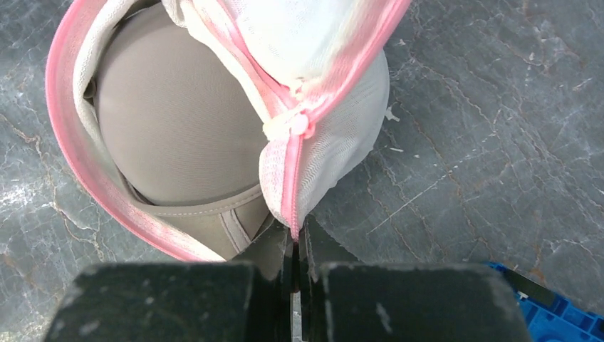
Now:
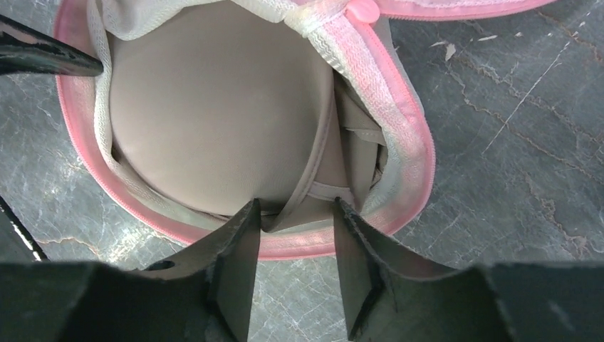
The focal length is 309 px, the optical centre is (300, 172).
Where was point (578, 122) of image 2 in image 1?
[435, 234]
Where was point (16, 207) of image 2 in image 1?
out of view
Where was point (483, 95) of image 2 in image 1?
[381, 190]
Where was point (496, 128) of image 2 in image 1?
[382, 218]
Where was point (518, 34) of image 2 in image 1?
[417, 156]
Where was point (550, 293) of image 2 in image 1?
on the gripper
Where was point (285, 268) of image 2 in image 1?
hidden
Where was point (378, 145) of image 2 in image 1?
hidden
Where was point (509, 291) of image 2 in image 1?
on the gripper
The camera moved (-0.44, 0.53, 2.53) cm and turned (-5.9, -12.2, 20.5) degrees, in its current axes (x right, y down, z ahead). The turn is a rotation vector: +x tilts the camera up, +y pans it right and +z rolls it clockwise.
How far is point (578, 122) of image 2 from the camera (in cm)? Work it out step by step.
In image 1: (435, 234)
Lens distortion: small
Corrected for the turn = (435, 234) rotated by (5.9, 12.2, -20.5) degrees = (530, 138)
Disparity in x = 530 - 578 = -48 px
Pixels from centre = 530 - 300 = 230 px
Depth = (focal length * move right - pixels from centre * move ahead) / disparity = (309 * (-0.44) - 230 * 2.53) / (-48) = (-135.96 - 581.9) / (-48) = -717.86 / (-48) = 15.0 cm
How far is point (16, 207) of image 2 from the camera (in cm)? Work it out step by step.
In image 1: out of view, so can't triangulate
Depth by eye ≈ 26.1 cm
